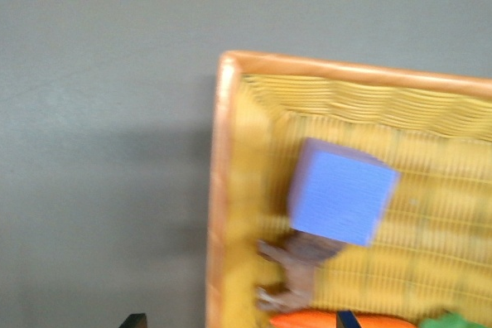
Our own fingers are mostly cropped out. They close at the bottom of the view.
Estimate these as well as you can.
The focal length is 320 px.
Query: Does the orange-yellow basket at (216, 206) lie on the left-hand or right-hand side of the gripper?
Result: Left, no doubt.
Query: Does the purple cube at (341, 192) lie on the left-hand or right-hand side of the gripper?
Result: Right, no doubt.
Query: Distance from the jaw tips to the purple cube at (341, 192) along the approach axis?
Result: About 7.0cm, forward only.
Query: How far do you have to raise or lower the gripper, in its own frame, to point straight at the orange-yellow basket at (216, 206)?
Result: Go 4.6cm up.
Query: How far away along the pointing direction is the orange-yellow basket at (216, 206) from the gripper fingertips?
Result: About 8.2cm, forward only.
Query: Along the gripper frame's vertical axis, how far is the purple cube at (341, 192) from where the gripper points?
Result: The gripper should go 5.7cm up.
